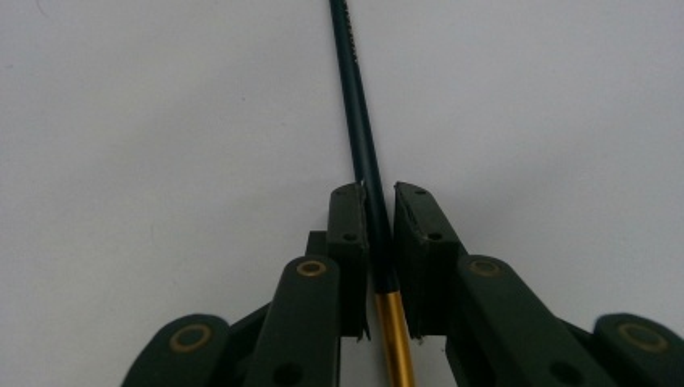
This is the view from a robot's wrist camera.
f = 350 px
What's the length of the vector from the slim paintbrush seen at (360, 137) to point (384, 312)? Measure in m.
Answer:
0.053
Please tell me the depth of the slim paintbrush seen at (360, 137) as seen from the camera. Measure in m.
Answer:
0.112
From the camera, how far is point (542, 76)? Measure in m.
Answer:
0.113
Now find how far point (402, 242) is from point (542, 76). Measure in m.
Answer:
0.076
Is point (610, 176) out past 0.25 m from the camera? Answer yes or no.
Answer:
No.
